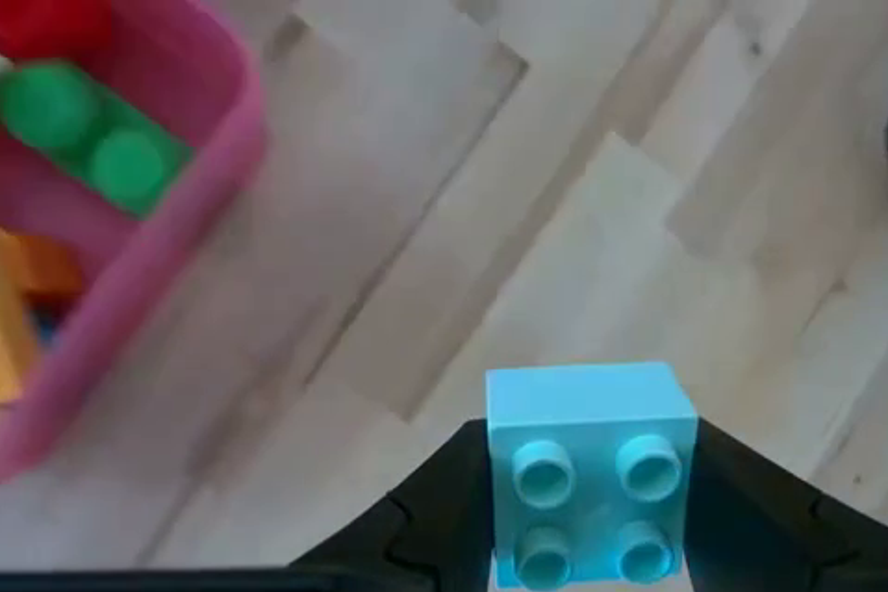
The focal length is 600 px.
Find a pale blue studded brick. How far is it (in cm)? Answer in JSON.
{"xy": [594, 424], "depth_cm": 8.9}
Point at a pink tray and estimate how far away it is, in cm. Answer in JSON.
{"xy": [178, 65], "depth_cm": 22.9}
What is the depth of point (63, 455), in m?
0.228
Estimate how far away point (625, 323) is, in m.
0.272
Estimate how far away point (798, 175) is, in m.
0.286
